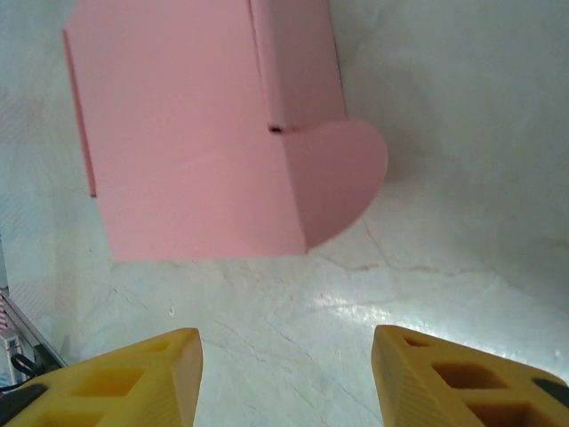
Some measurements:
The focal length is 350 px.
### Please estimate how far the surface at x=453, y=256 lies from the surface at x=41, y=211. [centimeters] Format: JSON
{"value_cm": 45.7}

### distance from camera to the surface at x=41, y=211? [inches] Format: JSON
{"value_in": 16.4}

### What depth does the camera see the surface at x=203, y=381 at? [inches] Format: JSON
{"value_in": 9.2}

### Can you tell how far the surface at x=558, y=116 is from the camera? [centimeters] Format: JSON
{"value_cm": 9.5}

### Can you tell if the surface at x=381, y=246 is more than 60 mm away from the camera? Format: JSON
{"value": true}

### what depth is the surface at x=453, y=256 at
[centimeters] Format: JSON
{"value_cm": 11.8}

